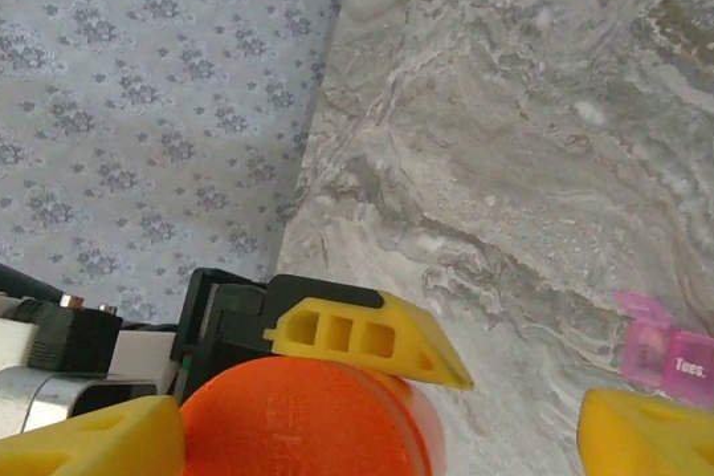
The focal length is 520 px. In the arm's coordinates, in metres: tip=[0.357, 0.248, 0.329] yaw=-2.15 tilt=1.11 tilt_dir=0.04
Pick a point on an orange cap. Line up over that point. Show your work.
Orange cap: at (307, 450)
Where the gripper would land: (381, 418)
Gap right in the picture ≈ -0.006 m
Gap up in the picture ≈ -0.005 m
Picture right, in the arm's axes = (cos(yaw), sin(yaw)) = (cos(-2.15), sin(-2.15)) = (-0.547, -0.837)
Picture up, in the arm's axes = (-sin(yaw), cos(yaw)) = (0.837, -0.547)
Move = gap right × picture right + gap up × picture up = -0.006 × (-0.547, -0.837) + (-0.005) × (0.837, -0.547) = (-0.001, 0.008) m
Target = tip + move = (0.357, 0.248) + (-0.001, 0.008) = (0.356, 0.256) m
Length of the move = √((-0.001)² + 0.008²) = 0.008 m
Lined up before the move (within 0.02 m)? 0.008 < 0.02, so yes
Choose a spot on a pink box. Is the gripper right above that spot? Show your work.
Pink box: at (696, 354)
Where the gripper would land: (381, 418)
Gap right in the picture ≈ -0.042 m (measured in the arm's xy plane; from this camera angle, the point appears right of the landing spot)
Gap up in the picture ≈ 0.033 m
Picture right, in the arm's axes = (cos(yaw), sin(yaw)) = (cos(-2.15), sin(-2.15)) = (-0.547, -0.837)
Picture up, in the arm's axes = (-sin(yaw), cos(yaw)) = (0.837, -0.547)
Move = gap right × picture right + gap up × picture up = -0.042 × (-0.547, -0.837) + 0.033 × (0.837, -0.547) = (0.051, 0.017) m
Target = tip + move = (0.357, 0.248) + (0.051, 0.017) = (0.408, 0.265) m
Length of the move = √(0.051² + 0.017²) = 0.054 m
Lined up (within 0.02 m)? 0.054 ≥ 0.02, so no
